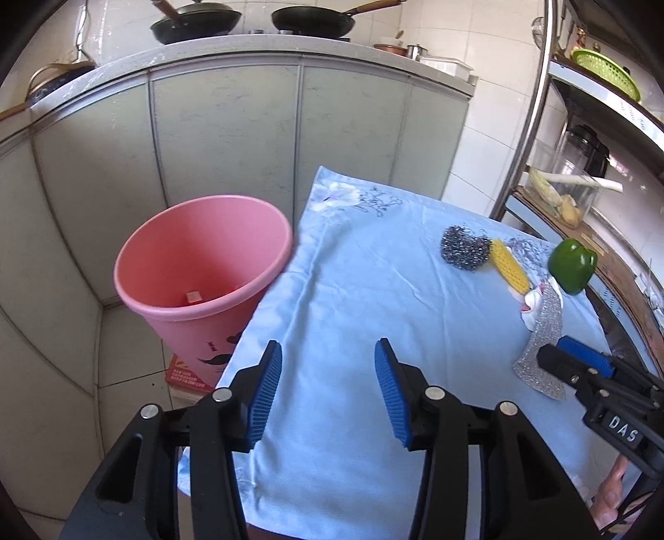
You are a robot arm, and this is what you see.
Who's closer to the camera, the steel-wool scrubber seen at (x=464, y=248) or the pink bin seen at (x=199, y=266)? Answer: steel-wool scrubber
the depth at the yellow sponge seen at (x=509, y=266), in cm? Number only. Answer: 28.1
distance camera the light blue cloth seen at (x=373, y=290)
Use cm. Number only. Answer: 25.5
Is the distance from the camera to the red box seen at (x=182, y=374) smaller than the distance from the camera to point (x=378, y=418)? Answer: no
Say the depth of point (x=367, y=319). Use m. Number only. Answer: 0.229
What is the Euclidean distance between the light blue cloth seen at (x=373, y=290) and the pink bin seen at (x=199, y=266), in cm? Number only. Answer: 29.5
